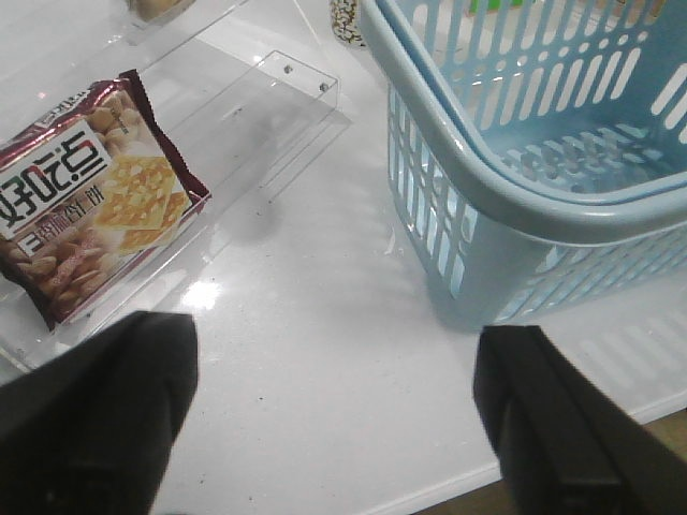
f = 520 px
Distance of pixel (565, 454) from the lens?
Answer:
7.3 cm
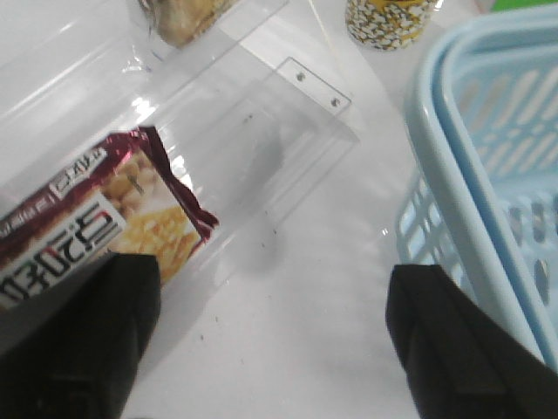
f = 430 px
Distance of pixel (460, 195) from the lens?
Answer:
18.8 cm
